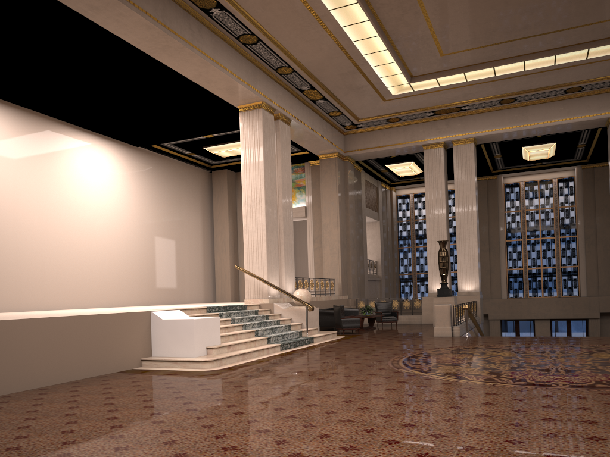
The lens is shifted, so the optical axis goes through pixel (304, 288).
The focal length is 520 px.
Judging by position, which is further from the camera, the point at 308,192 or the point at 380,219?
the point at 380,219

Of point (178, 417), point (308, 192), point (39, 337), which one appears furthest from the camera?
point (308, 192)

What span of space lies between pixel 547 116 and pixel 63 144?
14.9m

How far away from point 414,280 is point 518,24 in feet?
48.8

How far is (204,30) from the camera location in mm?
11418

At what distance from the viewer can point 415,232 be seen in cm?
2616

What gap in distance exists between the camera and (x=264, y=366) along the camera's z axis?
8659mm

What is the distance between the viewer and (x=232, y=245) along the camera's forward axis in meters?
21.3

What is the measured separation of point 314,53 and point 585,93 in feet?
29.7

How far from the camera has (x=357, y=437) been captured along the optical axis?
4.23m

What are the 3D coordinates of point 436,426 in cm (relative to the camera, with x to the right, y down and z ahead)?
(113, 118, 450)

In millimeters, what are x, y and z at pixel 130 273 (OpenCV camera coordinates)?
(-5724, -502, 17240)

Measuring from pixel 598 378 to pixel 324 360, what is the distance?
4.27 m

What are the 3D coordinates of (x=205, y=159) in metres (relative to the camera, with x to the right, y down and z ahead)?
(-3.83, -4.97, 20.14)

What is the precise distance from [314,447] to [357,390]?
7.78 ft

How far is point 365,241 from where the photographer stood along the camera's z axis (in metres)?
22.1

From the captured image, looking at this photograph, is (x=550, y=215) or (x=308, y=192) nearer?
(x=308, y=192)

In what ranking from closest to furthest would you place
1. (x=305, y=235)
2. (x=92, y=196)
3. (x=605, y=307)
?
(x=92, y=196) < (x=605, y=307) < (x=305, y=235)

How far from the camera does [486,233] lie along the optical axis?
24.2 metres

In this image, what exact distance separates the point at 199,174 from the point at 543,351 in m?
15.4

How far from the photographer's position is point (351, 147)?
64.2 feet

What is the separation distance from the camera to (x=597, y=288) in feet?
73.5

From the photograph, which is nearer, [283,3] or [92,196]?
[283,3]
